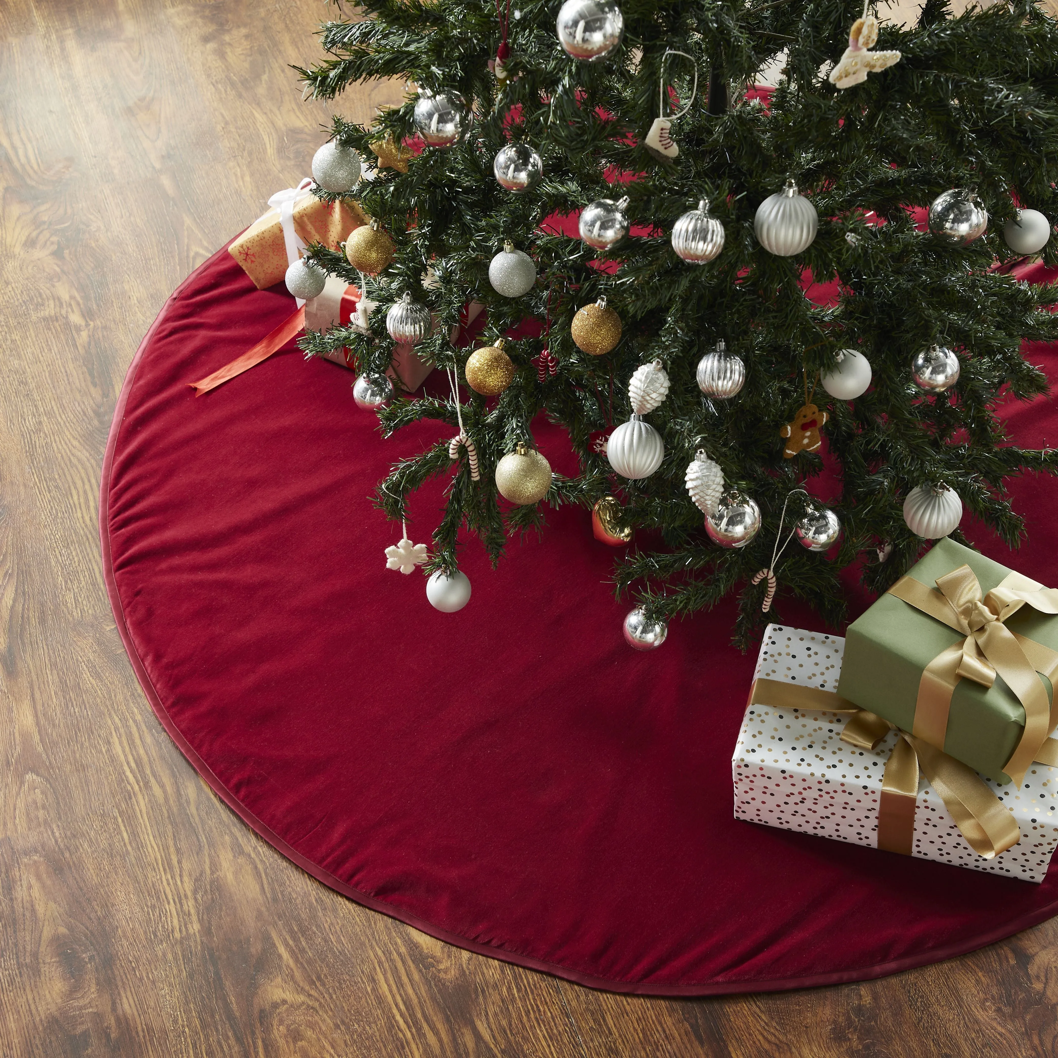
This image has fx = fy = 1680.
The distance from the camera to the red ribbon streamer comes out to 2.39 m.
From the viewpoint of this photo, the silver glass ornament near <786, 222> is 1.52 m away.
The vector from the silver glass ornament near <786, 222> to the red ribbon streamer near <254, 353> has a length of 1.07 m.
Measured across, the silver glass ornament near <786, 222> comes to 0.06 m.
